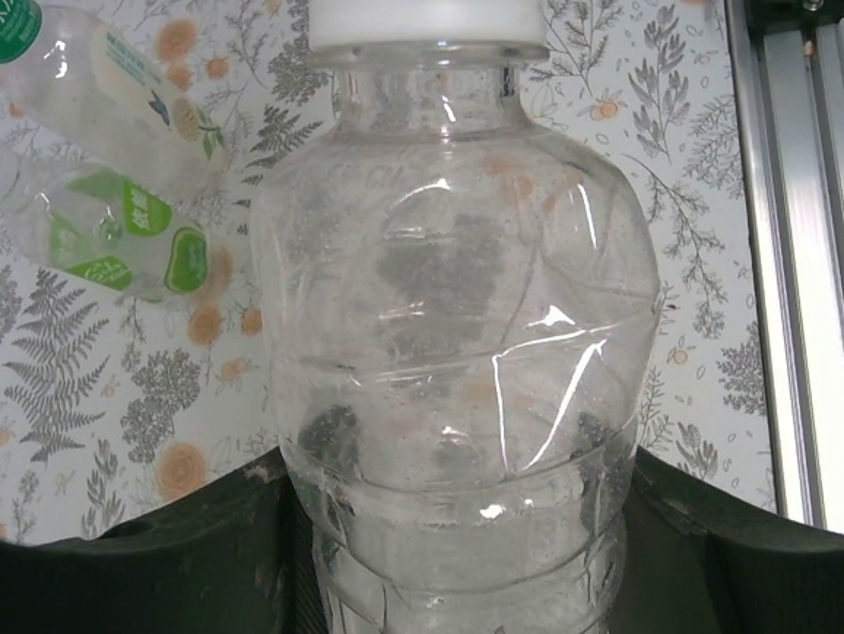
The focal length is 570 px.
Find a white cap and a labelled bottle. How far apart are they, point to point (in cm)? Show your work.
White cap: at (342, 22), depth ≈ 7.5 cm
Labelled bottle: at (76, 218), depth ≈ 31.5 cm
Offset across the image ≈ 20.1 cm
Depth offset = 31.5 − 7.5 = 24.0 cm
Straight-line distance = √(offset across the image² + depth offset²) = √(20.1² + 24.0²) = 31.3 cm
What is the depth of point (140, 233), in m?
0.340
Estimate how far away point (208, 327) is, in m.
0.416
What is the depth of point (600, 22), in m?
0.389
